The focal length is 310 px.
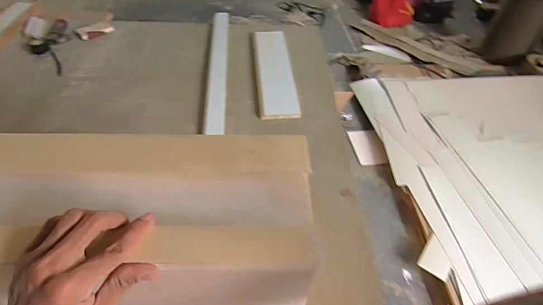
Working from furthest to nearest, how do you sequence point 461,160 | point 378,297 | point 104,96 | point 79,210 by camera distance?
1. point 461,160
2. point 104,96
3. point 378,297
4. point 79,210

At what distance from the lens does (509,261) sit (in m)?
1.416

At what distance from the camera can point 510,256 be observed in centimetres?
142.4

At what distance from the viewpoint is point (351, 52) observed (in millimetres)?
2568

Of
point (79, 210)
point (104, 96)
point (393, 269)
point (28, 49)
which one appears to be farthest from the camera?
point (393, 269)

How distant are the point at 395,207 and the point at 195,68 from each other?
1245mm

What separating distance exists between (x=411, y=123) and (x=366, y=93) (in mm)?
363

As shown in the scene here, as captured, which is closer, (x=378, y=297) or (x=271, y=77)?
(x=378, y=297)

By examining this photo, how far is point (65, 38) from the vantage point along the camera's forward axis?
1127mm

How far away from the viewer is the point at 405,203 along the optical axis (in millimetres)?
1653

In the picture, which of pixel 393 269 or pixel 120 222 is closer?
pixel 120 222

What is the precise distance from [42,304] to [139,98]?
31.66 inches

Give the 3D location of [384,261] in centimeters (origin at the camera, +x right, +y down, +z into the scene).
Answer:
(53.1, 51.3, 148.6)

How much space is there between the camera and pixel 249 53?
1140 millimetres

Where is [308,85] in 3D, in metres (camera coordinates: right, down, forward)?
(0.123, -0.225, 1.060)

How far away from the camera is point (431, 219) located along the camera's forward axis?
1544 millimetres

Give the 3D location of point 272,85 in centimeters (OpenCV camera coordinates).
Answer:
(0.3, -21.4, 99.9)

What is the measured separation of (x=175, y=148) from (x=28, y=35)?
3.590ft

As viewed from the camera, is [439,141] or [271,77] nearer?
[271,77]

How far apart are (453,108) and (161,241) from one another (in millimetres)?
2344

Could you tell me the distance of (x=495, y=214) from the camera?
153.1 cm

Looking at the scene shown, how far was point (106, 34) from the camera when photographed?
3.838 feet

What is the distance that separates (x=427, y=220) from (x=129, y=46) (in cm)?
152.1
